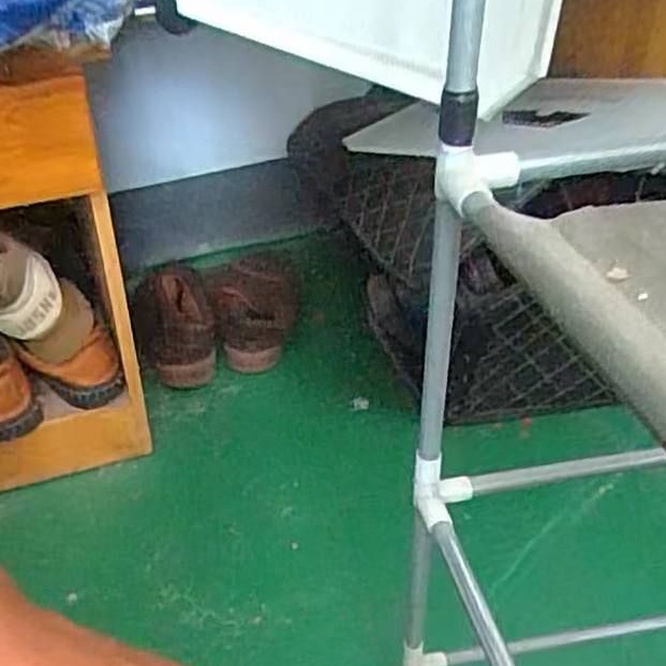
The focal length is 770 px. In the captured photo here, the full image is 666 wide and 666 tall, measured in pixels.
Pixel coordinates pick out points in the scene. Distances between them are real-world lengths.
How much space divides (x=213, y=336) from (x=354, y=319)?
7.39 inches

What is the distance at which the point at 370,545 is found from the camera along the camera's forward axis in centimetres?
78.9

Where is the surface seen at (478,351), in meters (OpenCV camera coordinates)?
(0.155, 0.024, 0.866)

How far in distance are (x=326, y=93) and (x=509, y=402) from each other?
1.804 feet

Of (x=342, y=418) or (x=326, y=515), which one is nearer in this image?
(x=326, y=515)

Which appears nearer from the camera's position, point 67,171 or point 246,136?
point 67,171

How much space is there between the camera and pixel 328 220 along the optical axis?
1.186 meters

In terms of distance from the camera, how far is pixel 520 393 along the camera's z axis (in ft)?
3.086

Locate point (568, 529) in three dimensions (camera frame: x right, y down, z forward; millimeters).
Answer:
(240, 206, 812)

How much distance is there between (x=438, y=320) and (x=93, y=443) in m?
0.654

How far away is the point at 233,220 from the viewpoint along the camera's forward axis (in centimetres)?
127.3

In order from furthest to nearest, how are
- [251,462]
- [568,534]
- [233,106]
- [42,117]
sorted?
1. [233,106]
2. [251,462]
3. [568,534]
4. [42,117]

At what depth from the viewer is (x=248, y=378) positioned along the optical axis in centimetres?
105.5

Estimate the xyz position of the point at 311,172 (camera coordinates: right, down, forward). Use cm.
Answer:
(-3.9, -24.7, 124.1)

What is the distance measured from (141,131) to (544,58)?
3.195ft

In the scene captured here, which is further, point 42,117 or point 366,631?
point 366,631

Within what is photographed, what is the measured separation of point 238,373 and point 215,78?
43.6 centimetres

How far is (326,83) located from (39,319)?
23.74 inches

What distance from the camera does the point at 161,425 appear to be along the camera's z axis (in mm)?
992

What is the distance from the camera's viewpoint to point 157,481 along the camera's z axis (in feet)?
2.995

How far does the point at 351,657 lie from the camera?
2.332 ft

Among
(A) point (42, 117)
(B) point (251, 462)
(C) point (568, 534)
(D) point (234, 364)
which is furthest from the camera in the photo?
(D) point (234, 364)

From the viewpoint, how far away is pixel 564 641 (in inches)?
20.05
